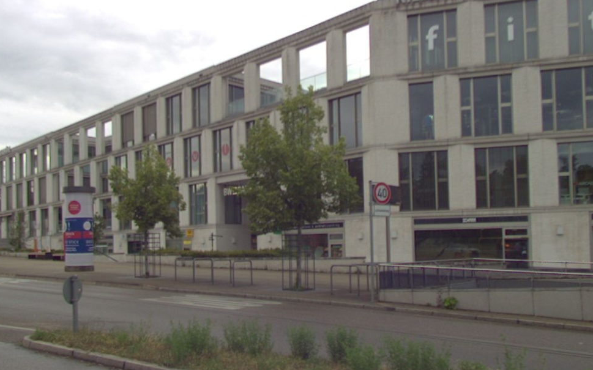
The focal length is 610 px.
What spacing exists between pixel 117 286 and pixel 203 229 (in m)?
26.1

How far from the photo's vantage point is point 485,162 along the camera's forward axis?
35411 mm

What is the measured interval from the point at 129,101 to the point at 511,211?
126ft

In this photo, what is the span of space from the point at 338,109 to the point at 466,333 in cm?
2878

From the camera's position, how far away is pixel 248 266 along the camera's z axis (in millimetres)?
30011

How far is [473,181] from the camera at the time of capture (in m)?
35.2

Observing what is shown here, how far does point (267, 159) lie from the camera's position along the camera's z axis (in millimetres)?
19581

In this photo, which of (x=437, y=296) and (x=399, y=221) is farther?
(x=399, y=221)

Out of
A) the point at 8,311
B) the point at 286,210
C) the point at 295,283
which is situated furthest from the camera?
the point at 295,283

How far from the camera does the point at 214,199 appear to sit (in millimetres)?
47956

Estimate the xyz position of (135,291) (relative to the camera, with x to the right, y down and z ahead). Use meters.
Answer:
(-5.73, 3.66, 21.12)

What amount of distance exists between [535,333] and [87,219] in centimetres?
2302

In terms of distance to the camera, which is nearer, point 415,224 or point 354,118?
point 415,224

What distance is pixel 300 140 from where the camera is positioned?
19958 millimetres

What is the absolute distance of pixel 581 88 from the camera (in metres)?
34.5

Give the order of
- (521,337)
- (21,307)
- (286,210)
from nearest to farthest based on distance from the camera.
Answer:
1. (521,337)
2. (21,307)
3. (286,210)

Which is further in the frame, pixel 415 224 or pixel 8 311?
pixel 415 224

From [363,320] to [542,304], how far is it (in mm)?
4055

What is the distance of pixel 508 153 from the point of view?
36191mm

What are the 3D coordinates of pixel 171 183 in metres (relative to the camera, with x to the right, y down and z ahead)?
(-5.32, -0.08, 25.68)

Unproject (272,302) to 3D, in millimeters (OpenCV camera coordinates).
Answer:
(-693, 3259, 17213)

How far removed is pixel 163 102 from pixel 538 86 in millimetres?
31887

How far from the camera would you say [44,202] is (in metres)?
74.3
